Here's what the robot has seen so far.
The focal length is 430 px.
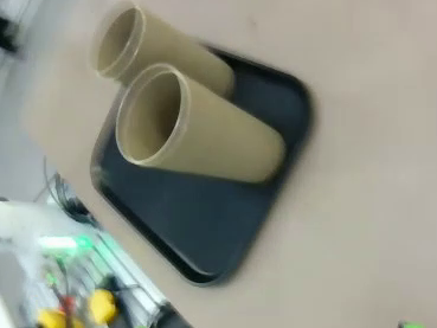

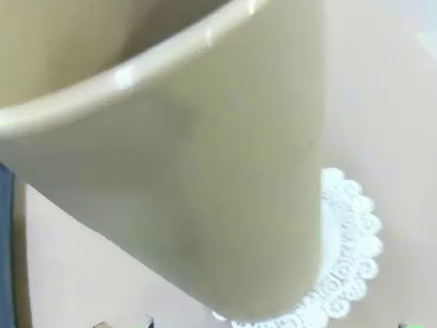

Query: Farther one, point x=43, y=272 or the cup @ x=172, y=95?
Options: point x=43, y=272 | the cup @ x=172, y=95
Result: point x=43, y=272
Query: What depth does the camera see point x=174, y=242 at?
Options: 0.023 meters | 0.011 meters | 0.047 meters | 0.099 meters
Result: 0.099 meters
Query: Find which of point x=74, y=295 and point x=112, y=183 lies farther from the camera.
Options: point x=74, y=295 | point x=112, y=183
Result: point x=74, y=295
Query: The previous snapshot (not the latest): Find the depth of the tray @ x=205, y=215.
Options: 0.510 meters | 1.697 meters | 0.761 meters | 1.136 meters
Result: 0.510 meters
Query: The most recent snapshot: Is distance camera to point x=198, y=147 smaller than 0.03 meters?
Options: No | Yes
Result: No
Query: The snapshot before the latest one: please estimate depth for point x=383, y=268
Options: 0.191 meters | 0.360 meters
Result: 0.360 meters
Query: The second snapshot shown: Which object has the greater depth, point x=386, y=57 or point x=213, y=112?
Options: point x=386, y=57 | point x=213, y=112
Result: point x=386, y=57
